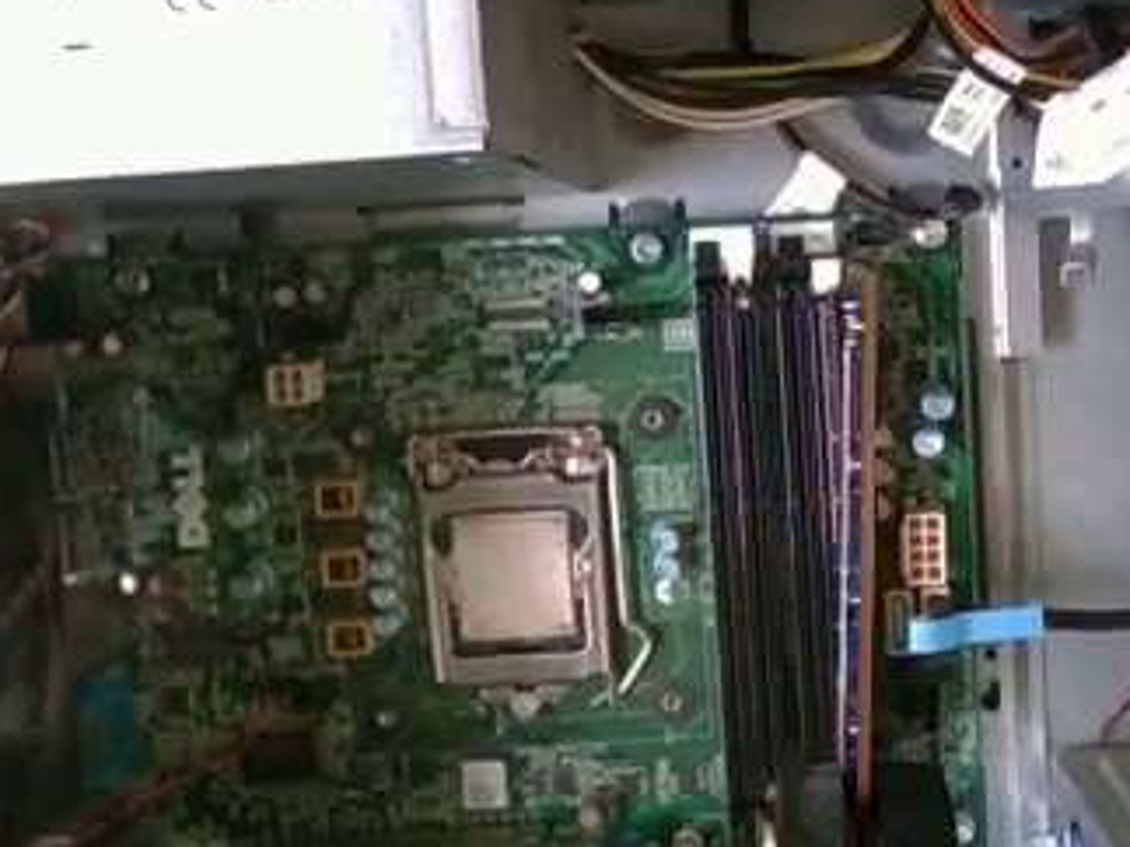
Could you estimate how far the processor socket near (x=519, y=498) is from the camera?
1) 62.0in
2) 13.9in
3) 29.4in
2
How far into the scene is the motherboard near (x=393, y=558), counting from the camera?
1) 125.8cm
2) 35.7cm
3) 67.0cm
2
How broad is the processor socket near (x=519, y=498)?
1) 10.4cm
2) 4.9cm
2
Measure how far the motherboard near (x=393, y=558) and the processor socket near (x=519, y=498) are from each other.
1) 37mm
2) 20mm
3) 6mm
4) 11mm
1
